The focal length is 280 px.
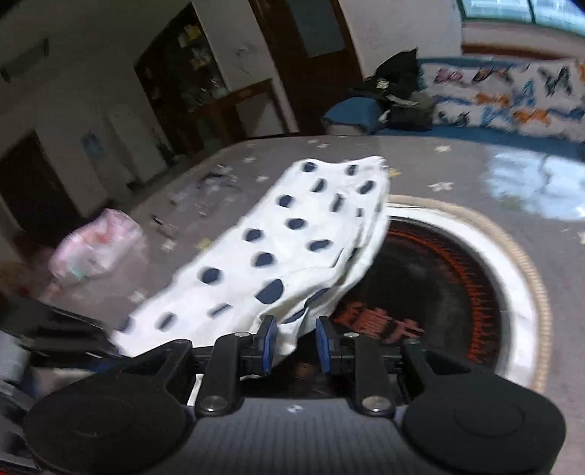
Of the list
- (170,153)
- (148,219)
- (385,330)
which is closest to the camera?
(385,330)

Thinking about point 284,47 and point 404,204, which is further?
point 284,47

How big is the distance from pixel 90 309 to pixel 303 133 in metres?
2.738

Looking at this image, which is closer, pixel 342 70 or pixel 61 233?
pixel 342 70

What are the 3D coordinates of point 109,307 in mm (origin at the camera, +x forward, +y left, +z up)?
(312, 251, -91)

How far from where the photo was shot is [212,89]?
8.977 feet

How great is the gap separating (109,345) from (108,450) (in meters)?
0.141

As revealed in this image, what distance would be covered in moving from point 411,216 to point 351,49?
2.124 meters

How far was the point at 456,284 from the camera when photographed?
0.607 feet

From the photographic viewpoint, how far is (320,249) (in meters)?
0.249

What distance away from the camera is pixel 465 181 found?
280 mm

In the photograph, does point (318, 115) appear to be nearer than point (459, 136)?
No

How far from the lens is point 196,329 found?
223 mm

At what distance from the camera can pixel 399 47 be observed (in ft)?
5.096

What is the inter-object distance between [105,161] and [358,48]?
3.921 meters

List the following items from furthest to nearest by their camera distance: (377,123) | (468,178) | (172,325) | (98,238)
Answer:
(377,123) → (98,238) → (468,178) → (172,325)

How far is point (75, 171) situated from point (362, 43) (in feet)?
13.712

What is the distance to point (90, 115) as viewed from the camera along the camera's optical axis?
10.461 ft

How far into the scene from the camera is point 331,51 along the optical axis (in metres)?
2.104

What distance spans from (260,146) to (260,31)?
230.2cm

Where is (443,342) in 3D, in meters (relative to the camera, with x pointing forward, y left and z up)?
(0.154, -0.099, -0.068)

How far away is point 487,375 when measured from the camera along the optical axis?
5.8 centimetres

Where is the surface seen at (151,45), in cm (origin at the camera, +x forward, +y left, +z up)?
(303.4, 209.1, 291.7)
